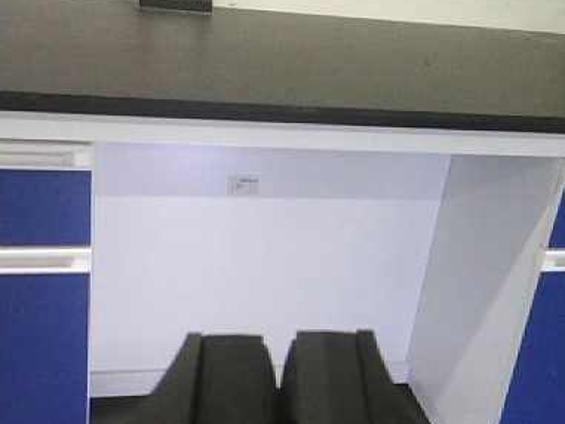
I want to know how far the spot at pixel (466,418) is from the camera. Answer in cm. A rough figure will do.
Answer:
It's 138 cm away.
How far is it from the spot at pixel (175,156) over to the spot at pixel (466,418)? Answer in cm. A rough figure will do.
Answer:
Around 72 cm, point to point.
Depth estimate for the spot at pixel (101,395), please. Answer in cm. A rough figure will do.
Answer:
The camera is 149 cm from the spot at pixel (101,395).
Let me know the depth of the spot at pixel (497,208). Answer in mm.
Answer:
The camera is 1263 mm from the spot at pixel (497,208).
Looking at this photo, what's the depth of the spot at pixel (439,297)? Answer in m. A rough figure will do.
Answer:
Roughly 1.48 m.
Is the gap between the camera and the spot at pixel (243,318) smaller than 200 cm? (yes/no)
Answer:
Yes.
